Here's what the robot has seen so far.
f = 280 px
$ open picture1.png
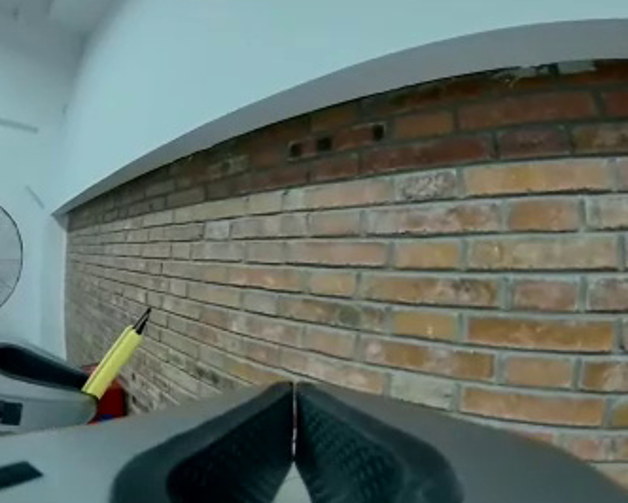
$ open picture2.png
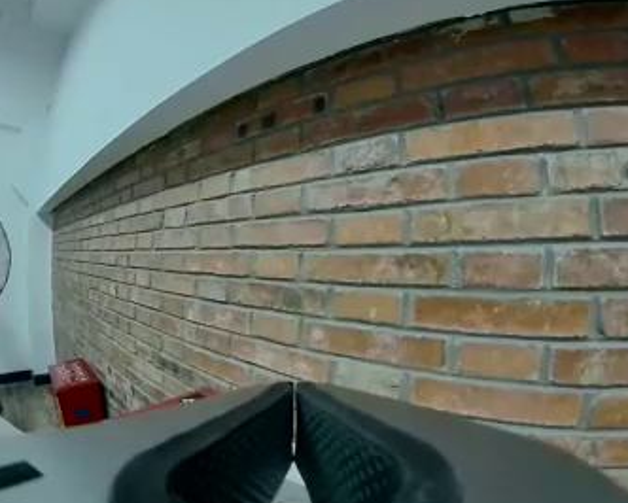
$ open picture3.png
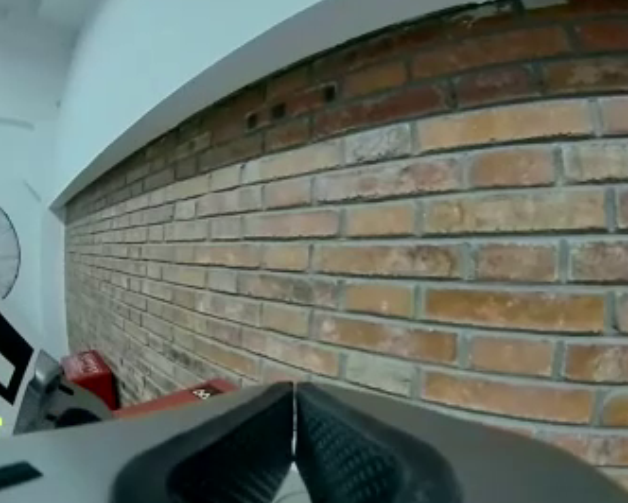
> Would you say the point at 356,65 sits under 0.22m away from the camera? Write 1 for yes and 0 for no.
0
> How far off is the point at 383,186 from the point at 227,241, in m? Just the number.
0.36
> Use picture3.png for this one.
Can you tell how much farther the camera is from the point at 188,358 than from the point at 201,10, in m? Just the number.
0.24
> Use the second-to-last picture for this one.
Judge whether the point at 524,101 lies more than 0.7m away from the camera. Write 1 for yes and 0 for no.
0
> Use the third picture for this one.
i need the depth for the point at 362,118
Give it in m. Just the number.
0.42
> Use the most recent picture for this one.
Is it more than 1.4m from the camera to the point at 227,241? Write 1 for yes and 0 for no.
0
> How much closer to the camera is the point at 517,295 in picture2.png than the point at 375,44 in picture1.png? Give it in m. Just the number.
0.05
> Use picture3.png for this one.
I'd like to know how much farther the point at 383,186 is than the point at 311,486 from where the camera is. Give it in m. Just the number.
0.31
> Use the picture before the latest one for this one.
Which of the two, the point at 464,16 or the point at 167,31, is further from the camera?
point at 167,31
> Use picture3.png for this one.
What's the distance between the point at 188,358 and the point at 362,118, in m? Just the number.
0.70
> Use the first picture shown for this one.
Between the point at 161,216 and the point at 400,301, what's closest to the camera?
point at 400,301
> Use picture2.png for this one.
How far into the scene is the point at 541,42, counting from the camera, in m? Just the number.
0.27
